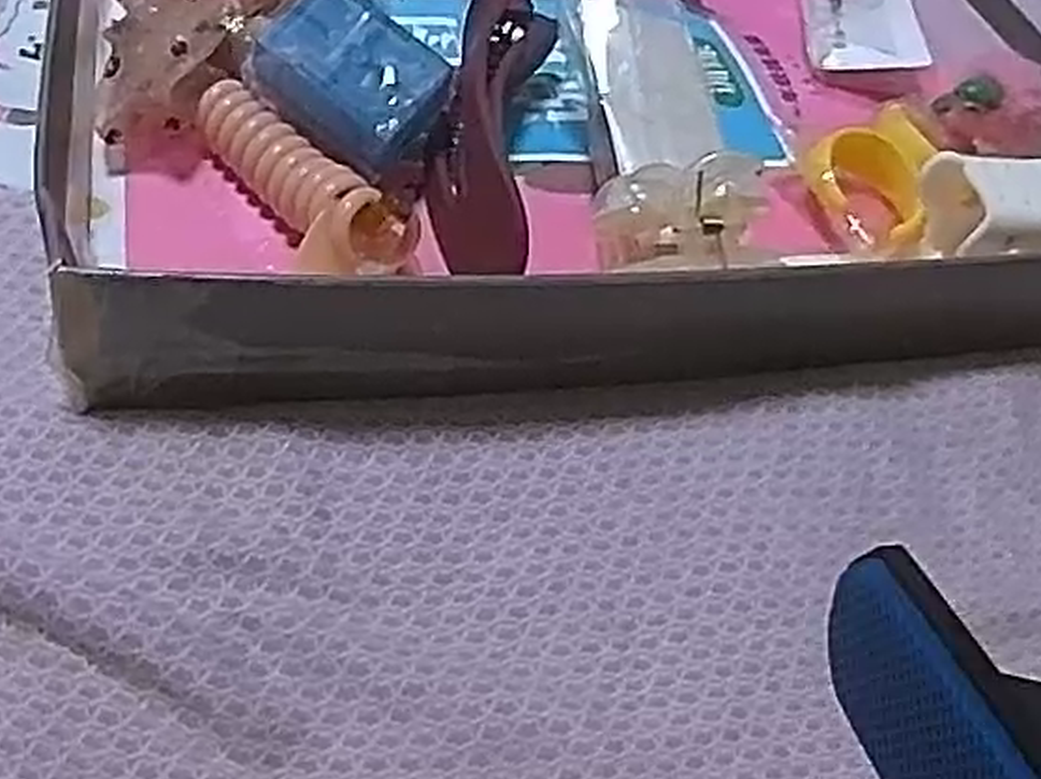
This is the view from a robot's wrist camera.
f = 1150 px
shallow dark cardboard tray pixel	(546, 352)
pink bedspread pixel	(172, 651)
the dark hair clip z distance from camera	264 millimetres
